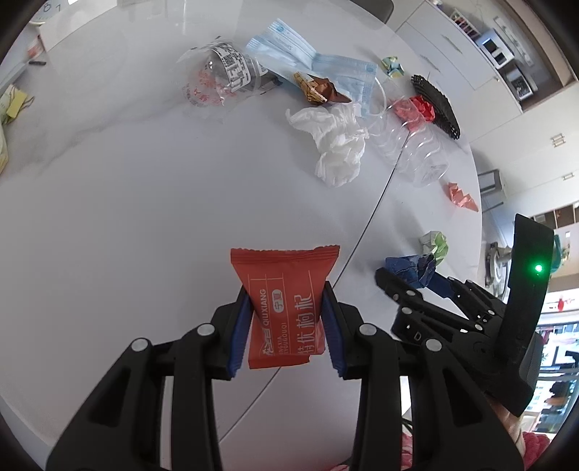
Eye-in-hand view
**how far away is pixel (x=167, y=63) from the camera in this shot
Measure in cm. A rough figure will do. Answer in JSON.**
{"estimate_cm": 18}

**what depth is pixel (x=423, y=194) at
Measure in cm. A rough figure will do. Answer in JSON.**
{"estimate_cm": 25}

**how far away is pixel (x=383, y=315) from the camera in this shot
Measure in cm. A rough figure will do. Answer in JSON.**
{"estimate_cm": 20}

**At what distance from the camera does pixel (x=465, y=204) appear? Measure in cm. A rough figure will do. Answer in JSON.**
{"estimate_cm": 27}

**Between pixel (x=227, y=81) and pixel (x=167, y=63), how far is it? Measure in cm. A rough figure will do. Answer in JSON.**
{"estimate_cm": 12}

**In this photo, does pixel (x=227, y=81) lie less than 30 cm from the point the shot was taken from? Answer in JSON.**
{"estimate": true}

